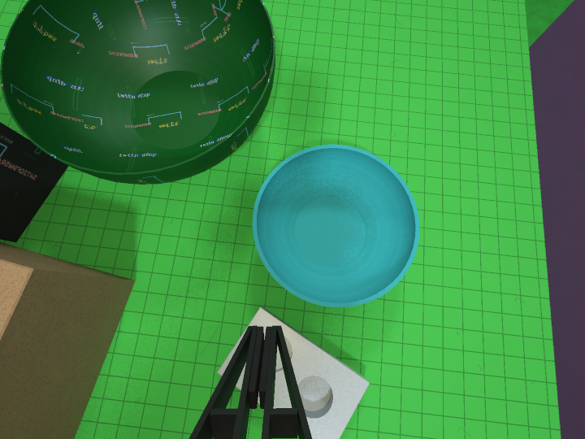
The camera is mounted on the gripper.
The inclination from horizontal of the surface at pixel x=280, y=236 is 38°.
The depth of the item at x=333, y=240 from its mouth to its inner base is 0.032 m.
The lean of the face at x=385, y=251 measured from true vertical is 47°.
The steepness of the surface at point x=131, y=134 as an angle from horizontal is 29°.
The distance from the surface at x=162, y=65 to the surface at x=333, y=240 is 0.212 m.
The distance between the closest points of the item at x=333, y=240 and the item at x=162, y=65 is 0.028 m.
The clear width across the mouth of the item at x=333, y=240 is 0.106 m.
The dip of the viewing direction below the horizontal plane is 76°.
